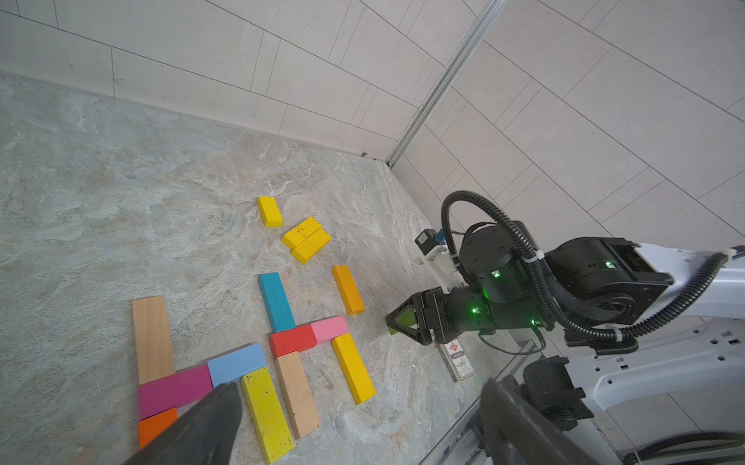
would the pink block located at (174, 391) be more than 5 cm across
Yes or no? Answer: no
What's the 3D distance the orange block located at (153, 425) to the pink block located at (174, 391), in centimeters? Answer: approx. 2.8 cm
